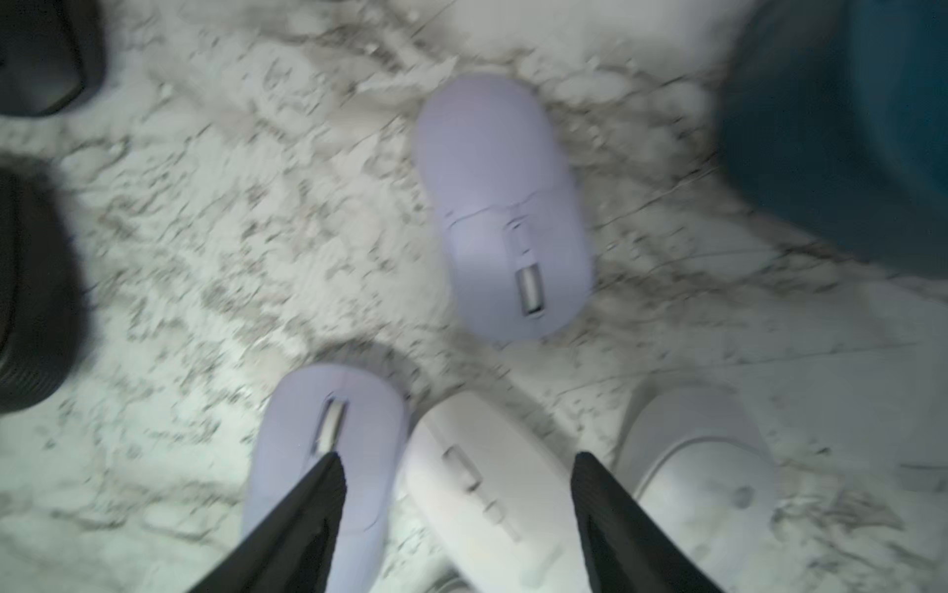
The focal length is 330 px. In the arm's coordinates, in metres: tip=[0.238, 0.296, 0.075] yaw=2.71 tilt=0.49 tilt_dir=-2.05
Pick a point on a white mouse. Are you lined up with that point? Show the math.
White mouse: at (482, 493)
Going straight down, the gripper lands at: (462, 421)
Offset right in the picture ≈ 0.008 m
Offset up in the picture ≈ -0.025 m
Picture right, in the arm's axes = (cos(yaw), sin(yaw)) = (cos(2.71), sin(2.71)) = (-0.908, 0.418)
Picture up, in the arm's axes = (-sin(yaw), cos(yaw)) = (-0.418, -0.908)
Move = offset right * picture right + offset up * picture up = 0.008 * (-0.908, 0.418) + (-0.025) * (-0.418, -0.908) = (0.003, 0.026) m
New position = tip + move = (0.238, 0.296) + (0.003, 0.026) = (0.241, 0.322) m
Length of the move = sqrt(0.003^2 + 0.026^2) = 0.026 m
Lined up (within 0.02 m)? 0.026 >= 0.02, so no
